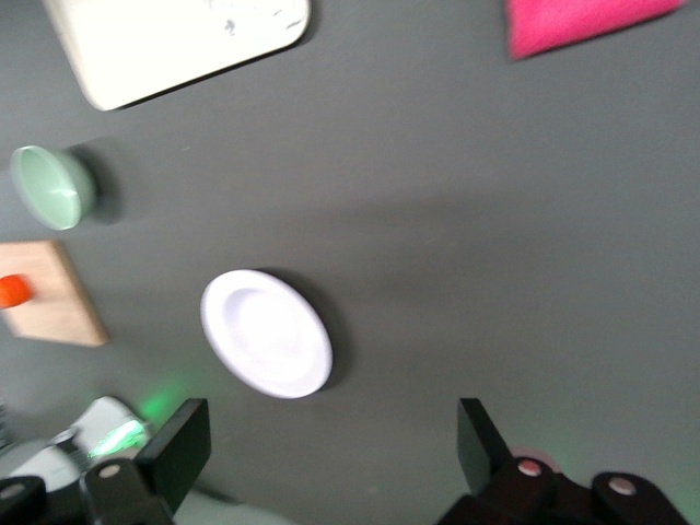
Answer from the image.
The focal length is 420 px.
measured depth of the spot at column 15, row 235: 872 mm
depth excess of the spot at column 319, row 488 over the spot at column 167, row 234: 124 mm
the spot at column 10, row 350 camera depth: 1145 mm
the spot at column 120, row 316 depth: 831 mm
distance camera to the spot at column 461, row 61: 391 mm
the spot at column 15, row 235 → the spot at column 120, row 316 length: 295 mm
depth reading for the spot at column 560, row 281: 437 mm
